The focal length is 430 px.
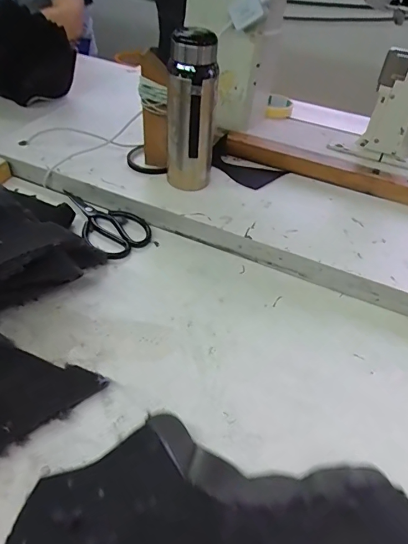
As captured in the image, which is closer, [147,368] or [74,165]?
[147,368]

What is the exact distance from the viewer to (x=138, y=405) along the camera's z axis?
1.569ft

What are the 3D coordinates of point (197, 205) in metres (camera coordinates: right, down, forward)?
(-0.010, -0.108, 0.699)

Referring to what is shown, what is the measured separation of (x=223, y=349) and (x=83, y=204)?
1.209ft

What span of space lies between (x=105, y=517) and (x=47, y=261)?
11.28 inches

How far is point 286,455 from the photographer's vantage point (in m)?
0.458

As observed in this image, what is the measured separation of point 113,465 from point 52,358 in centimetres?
16.3

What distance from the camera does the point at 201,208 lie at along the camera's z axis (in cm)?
69.3

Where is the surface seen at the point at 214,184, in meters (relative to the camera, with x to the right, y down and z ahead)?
(0.018, -0.151, 0.749)

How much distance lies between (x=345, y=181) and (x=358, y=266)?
207 mm

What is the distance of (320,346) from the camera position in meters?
0.556

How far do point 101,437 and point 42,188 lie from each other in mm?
485

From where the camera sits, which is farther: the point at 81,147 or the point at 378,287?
the point at 81,147

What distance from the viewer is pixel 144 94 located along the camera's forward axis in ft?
2.216

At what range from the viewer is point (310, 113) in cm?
99.3

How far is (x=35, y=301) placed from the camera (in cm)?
56.9

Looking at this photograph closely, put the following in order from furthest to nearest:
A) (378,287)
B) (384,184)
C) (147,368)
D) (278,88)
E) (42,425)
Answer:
1. (278,88)
2. (384,184)
3. (378,287)
4. (147,368)
5. (42,425)

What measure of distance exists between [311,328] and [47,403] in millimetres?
335

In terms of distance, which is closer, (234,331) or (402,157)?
(234,331)

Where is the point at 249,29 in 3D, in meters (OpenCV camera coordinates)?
(0.079, -0.422, 0.754)

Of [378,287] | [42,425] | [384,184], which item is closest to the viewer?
[42,425]

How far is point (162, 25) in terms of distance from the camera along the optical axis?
82.4 centimetres

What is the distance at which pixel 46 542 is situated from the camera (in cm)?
37.3
